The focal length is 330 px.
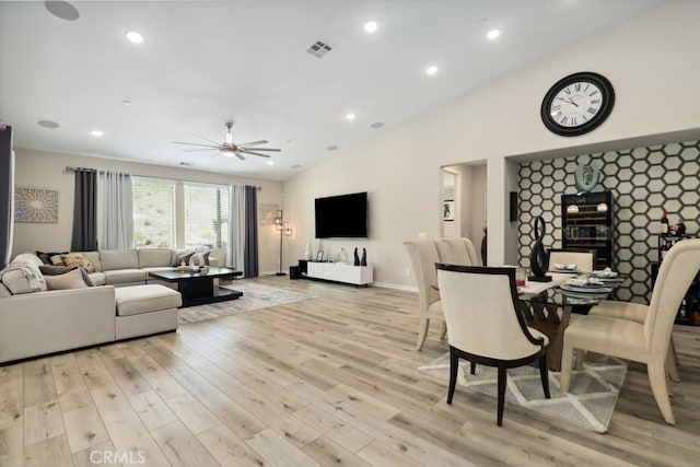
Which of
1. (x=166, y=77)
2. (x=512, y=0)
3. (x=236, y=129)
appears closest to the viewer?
(x=512, y=0)

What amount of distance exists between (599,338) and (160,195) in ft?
26.3

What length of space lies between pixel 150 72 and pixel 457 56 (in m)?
3.90

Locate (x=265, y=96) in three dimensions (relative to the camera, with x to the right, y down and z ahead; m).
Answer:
(-1.25, -2.01, 4.81)

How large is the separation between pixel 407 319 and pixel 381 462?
2694 millimetres

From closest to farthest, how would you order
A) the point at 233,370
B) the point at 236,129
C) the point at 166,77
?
the point at 233,370, the point at 166,77, the point at 236,129

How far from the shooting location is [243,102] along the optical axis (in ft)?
16.0

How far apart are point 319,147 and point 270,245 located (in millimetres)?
3392

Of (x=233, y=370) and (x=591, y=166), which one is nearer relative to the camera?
(x=233, y=370)

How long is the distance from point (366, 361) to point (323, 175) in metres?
5.80

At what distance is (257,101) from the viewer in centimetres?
490

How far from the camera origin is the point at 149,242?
7.12 m

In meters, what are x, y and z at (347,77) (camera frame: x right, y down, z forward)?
(-0.04, -2.18, 4.55)

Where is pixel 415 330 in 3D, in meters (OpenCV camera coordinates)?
(0.76, 1.14, 3.81)

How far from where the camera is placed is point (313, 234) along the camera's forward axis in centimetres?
845

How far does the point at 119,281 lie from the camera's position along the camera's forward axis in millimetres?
5734

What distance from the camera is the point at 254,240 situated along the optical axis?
8.61 metres

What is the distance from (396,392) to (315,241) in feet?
20.4

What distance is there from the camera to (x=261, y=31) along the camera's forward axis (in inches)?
137

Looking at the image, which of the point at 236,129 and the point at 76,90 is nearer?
the point at 76,90

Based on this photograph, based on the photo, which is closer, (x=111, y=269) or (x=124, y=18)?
(x=124, y=18)

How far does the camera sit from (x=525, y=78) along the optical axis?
15.9 ft

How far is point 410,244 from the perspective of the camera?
10.3 ft
